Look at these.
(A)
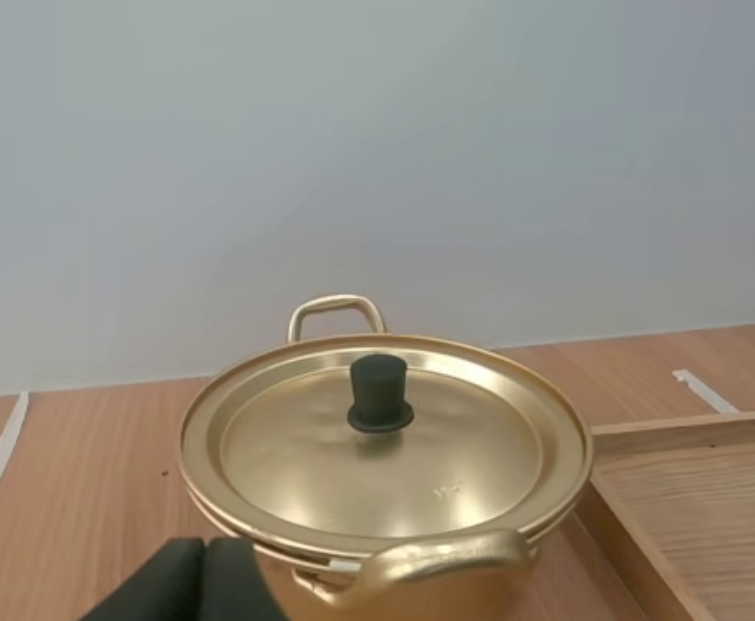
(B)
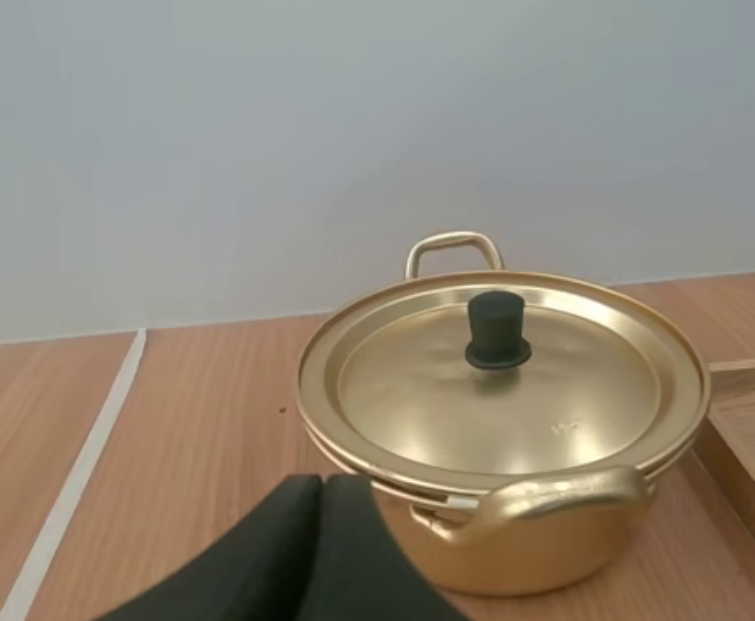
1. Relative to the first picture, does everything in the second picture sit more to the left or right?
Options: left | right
right
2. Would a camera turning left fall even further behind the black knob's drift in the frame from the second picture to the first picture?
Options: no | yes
no
